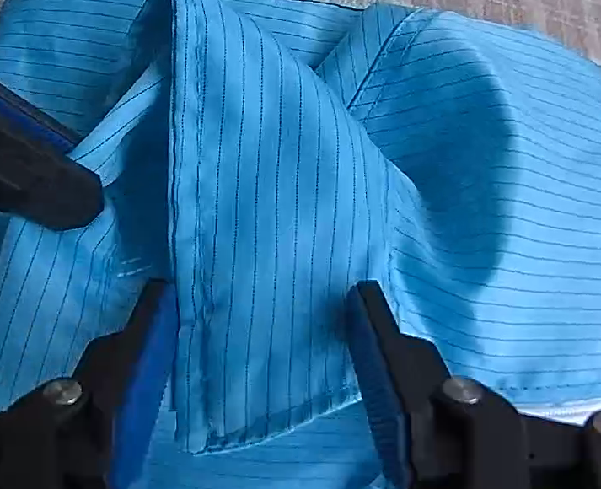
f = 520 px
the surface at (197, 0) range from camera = 12.5 centimetres.
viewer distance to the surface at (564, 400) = 15.1 centimetres.
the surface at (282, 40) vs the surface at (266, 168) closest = The surface at (266, 168).
